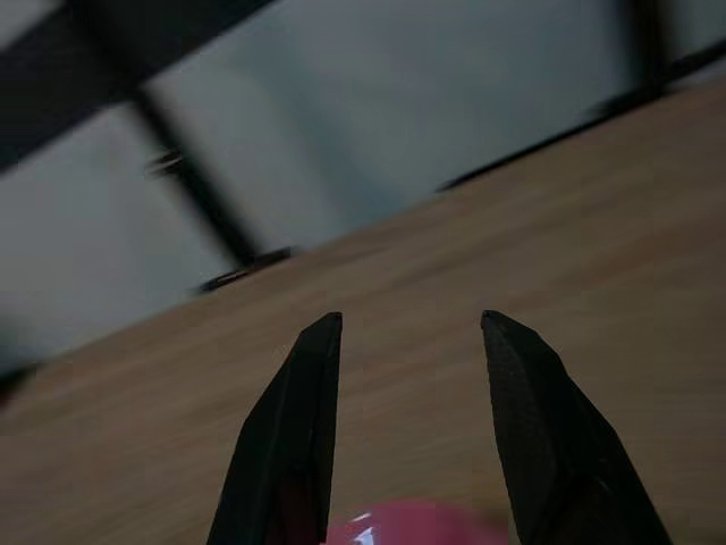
Q: Can you tell how far pixel (547, 387) is from the camera?
[A] 25.2 in
[B] 12.3 in
[C] 3.0 in
[D] 6.1 in
A: [C]
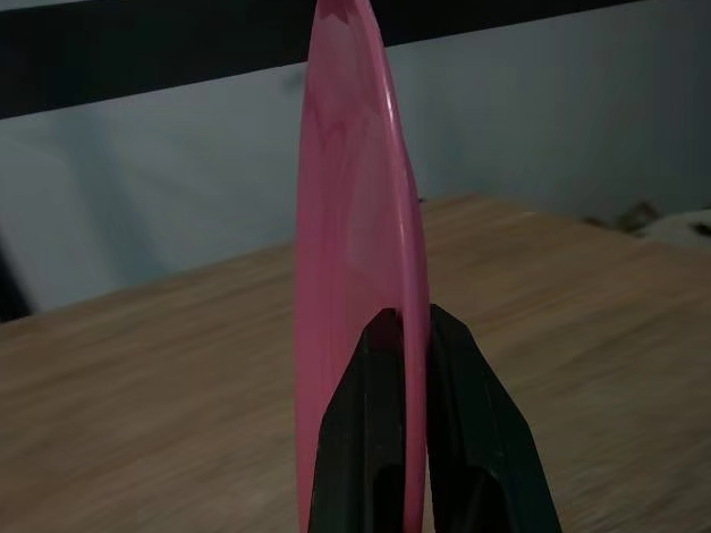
Q: Can you tell how far pixel (396, 380) is from the camera?
[A] 1.6 in
[B] 11.5 in
[C] 3.0 in
[D] 5.9 in
A: [C]
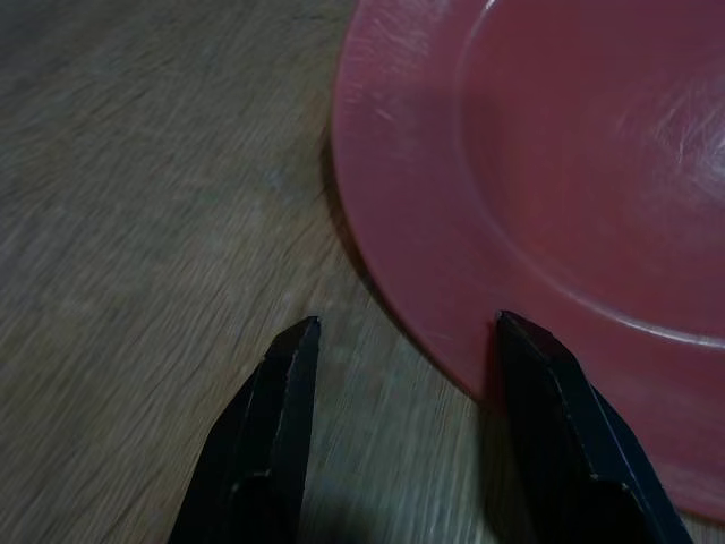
Q: Can you tell how far pixel (373, 166) is from the camera?
[A] 4.7 in
[B] 2.9 in
[C] 1.7 in
[D] 7.6 in
A: [A]
